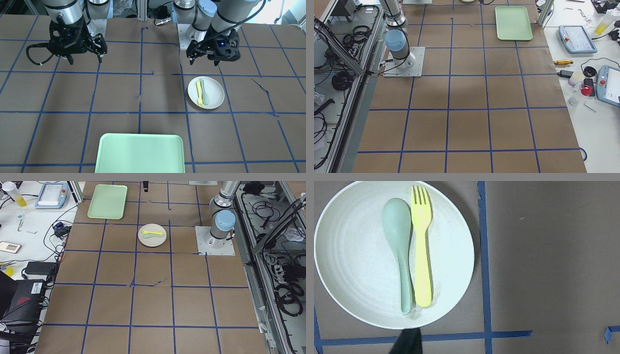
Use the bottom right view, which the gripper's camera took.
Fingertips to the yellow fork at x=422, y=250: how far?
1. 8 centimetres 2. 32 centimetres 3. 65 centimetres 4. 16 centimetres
2
